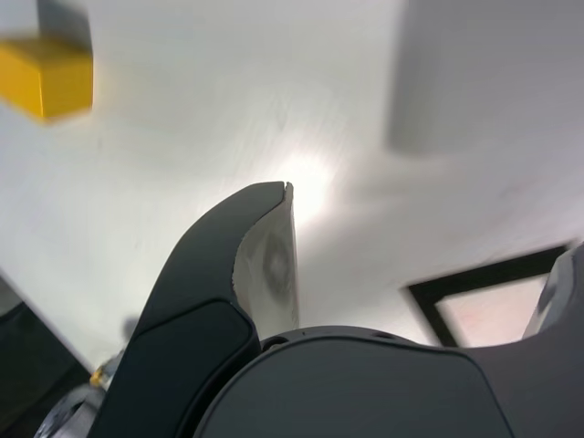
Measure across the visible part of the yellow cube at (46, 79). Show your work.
Actual span ≈ 5.6 cm
Opposite edges: (46, 36), (46, 119)
Apparent span = 119 − 36 = 83 px
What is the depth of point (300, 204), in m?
0.24
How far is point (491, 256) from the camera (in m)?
0.21
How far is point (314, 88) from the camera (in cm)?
19.8
